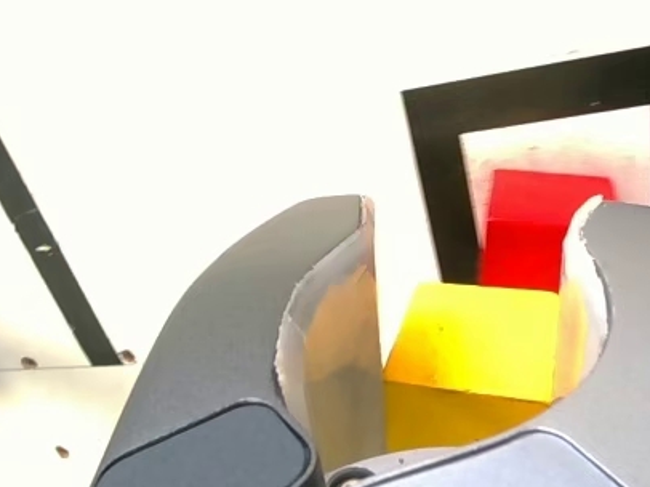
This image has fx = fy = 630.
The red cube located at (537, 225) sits 0.184 m from the camera.
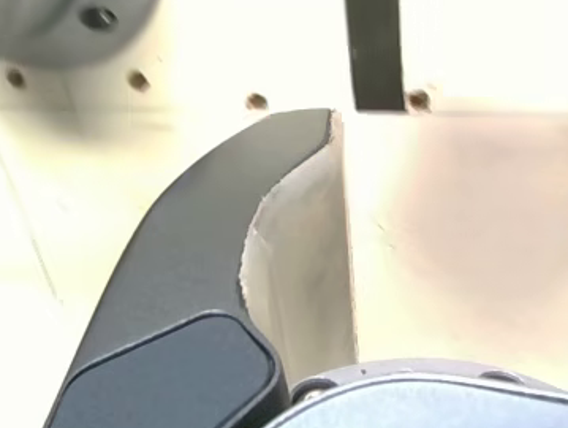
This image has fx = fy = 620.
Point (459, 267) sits 0.267 m from the camera.
